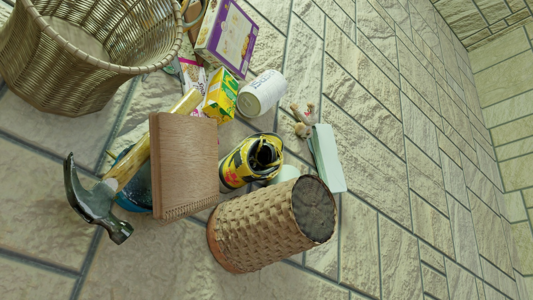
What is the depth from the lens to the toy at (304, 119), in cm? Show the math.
Edge pixels: (295, 103), (303, 138)
Physical size across the view: about 9.6 cm
Size in pixels = sqrt((303 - 295)^2 + (138 - 103)^2) = 36 px
Focal length: about 380 px
Distance = focal length * physical size / size in pixels = 380 * 9.6 / 36 = 101.3 cm
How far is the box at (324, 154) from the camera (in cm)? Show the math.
Edge pixels: (316, 123), (334, 194)
Physical size across the view: about 19.8 cm
Size in pixels = sqrt((334 - 316)^2 + (194 - 123)^2) = 73 px
Distance = focal length * physical size / size in pixels = 380 * 19.8 / 73 = 103.1 cm
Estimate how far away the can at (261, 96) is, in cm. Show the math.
Edge pixels: (239, 111), (284, 77)
Physical size across the view: about 13.8 cm
Size in pixels = sqrt((284 - 239)^2 + (111 - 77)^2) = 56 px
Distance = focal length * physical size / size in pixels = 380 * 13.8 / 56 = 93.6 cm
